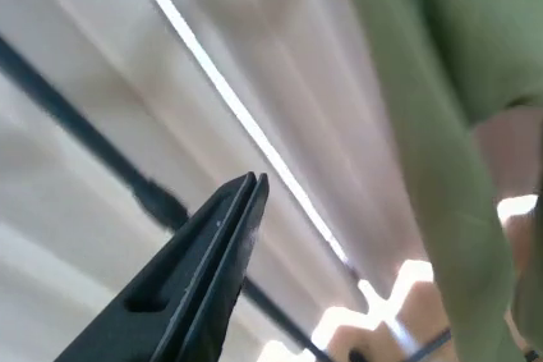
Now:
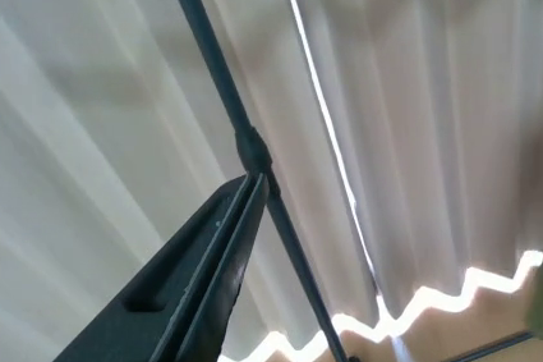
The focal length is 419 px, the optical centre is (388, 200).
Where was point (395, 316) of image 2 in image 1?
[385, 297]
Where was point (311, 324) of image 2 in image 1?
[303, 329]
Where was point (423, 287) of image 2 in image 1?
[407, 261]
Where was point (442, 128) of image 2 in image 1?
[379, 106]
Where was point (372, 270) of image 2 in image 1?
[346, 262]
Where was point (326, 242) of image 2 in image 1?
[292, 249]
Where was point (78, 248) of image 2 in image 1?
[32, 325]
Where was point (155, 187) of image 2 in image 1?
[91, 244]
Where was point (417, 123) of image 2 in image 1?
[350, 108]
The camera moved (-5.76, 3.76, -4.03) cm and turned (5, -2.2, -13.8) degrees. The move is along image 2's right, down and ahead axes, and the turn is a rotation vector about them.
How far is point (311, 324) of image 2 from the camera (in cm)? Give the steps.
In image 1: (303, 329)
Lens distortion: small
Corrected for the turn = (303, 329) rotated by (-5, 2.2, 13.8) degrees = (284, 346)
Parallax in x = 284 - 311 = -27 px
Pixels from centre = 284 - 388 = -104 px
Depth = (focal length × move right - pixels from centre × move ahead) / parallax = (419 × (-5.76) - (-104) × (-4.03)) / (-27) = (-2413.44 - 419.12) / (-27) = -2832.56 / (-27) = 104.9 cm
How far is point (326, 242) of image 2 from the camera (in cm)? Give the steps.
In image 1: (292, 249)
Lens distortion: small
Corrected for the turn = (292, 249) rotated by (-5, 2.2, 13.8) degrees = (294, 263)
Parallax in x = 294 - 326 = -32 px
Pixels from centre = 294 - 388 = -94 px
Depth = (focal length × move right - pixels from centre × move ahead) / parallax = (419 × (-5.76) - (-94) × (-4.03)) / (-32) = (-2413.44 - 378.82) / (-32) = -2792.26 / (-32) = 87.3 cm
